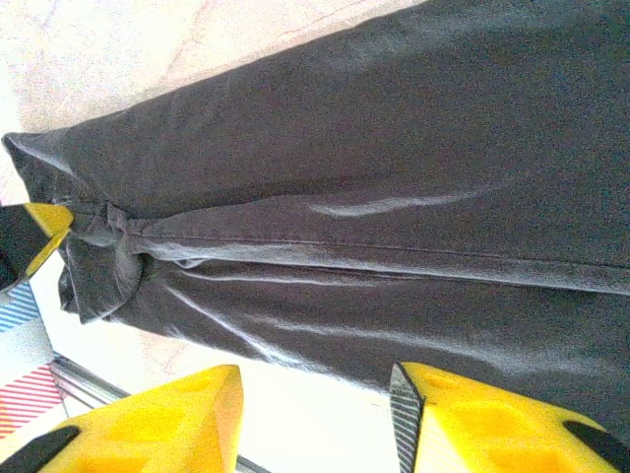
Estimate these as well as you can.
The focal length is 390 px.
In this image, the depth of point 396,401 is roughly 89 millimeters.
In this image, the depth of point 595,351 is roughly 180 millimeters.
In this image, the depth of point 197,15 is roughly 255 millimeters.
In this image, the depth of point 372,403 is roughly 277 millimeters.
In this image, the depth of point 424,196 is roughly 203 millimeters.
